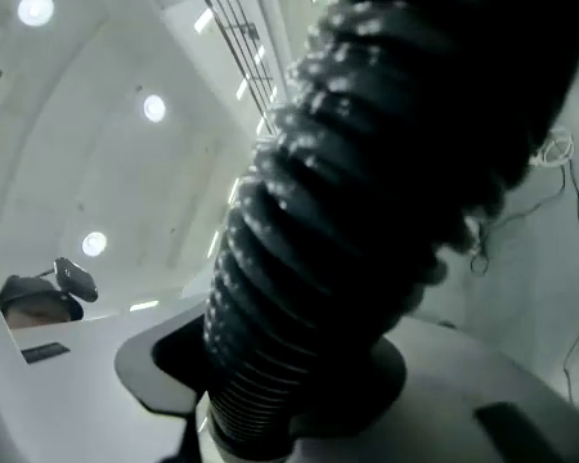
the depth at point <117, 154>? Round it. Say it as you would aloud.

three hundred twenty-two centimetres

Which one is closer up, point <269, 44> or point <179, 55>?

point <269, 44>

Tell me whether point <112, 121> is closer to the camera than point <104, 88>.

no

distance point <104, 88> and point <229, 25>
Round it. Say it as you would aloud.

two hundred ninety-two centimetres

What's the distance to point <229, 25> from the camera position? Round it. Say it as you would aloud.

two hundred thirty centimetres

